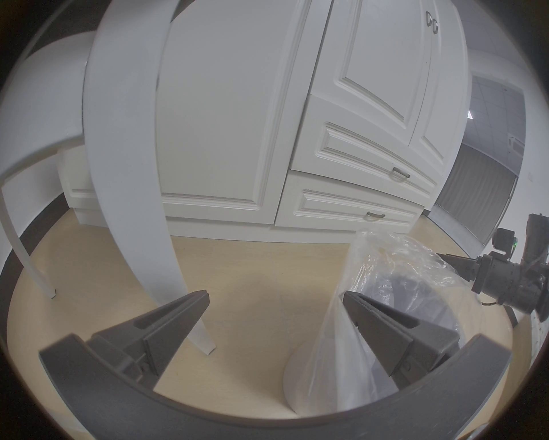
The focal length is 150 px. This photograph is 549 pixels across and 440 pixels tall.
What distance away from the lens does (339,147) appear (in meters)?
0.33

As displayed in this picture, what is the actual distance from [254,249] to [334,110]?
44.8 cm

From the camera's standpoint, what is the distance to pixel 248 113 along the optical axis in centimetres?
27.0

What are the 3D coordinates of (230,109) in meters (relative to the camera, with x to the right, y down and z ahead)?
(-0.092, -0.232, 0.259)

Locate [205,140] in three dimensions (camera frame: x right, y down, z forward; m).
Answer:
(-0.153, -0.177, 0.287)

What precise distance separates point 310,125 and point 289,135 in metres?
0.05

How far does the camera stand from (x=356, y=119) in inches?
11.60

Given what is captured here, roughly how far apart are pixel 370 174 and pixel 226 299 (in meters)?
0.53

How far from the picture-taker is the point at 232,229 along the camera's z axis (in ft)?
1.48

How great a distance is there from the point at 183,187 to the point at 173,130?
142 mm

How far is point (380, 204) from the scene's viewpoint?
492 mm

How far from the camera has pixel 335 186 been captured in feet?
1.35

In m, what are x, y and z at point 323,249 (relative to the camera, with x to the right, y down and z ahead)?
(0.187, 0.111, 0.542)

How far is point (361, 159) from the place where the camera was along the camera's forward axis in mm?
361

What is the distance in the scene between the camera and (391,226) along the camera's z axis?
0.58 m

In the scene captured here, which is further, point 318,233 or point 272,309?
point 318,233

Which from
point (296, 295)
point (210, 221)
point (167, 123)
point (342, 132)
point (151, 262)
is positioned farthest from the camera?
point (210, 221)

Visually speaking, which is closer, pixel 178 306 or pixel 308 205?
pixel 178 306

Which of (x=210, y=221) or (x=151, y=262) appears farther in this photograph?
(x=210, y=221)

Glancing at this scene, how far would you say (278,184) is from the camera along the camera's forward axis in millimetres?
382

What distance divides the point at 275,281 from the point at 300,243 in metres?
0.20

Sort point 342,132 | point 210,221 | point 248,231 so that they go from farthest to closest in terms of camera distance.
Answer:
point 248,231
point 210,221
point 342,132

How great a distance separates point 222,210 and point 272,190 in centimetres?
15.0
